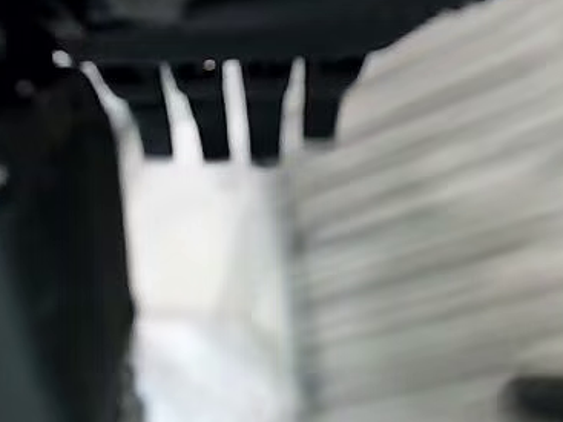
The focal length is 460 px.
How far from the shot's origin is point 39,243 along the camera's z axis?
0.234 ft

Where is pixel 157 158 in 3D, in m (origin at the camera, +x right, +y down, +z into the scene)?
(-0.038, -0.016, 0.138)

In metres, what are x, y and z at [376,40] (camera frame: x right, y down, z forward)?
(0.015, -0.027, 0.072)

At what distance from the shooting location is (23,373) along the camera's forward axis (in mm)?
80

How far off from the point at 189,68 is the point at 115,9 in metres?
0.043

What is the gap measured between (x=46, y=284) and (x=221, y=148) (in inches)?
2.95

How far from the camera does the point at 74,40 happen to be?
6.7 centimetres

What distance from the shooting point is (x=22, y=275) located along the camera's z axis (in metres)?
0.070

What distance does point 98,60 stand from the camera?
0.254 feet

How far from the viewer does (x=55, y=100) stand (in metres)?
0.071

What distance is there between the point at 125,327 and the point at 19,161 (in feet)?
0.183

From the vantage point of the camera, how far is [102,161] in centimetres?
8.8

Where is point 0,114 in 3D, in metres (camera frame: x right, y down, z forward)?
(-0.040, -0.014, 0.063)

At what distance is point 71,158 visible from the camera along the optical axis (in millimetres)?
77

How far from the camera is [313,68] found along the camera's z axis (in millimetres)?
112
